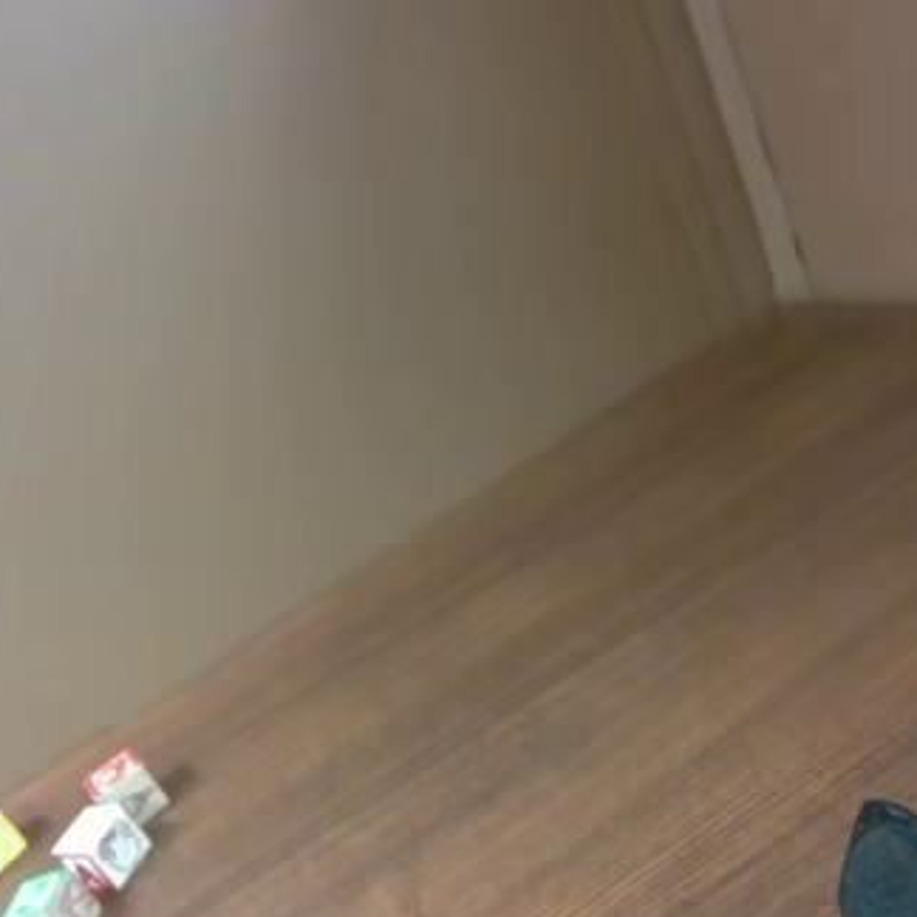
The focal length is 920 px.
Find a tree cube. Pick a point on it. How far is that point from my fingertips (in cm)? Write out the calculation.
Where the fingertips would meet: pixel (399, 843), depth ≈ 9.5 cm
Tree cube: pixel (117, 782), depth ≈ 48.8 cm
Forward = object depth - fingertip depth = 48.8 - 9.5 = 39.3 cm
Right of the fingertips ≈ -15.1 cm
Down from the fingertips ≈ 11.2 cm
Straight-line distance = sqrt(forward^2 + right^2 + down^2) = sqrt(39.3^2 + (-15.1)^2 + 11.2^2) = 43.6 cm
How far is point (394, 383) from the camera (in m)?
0.630
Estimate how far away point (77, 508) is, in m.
0.581
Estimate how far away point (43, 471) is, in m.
0.569
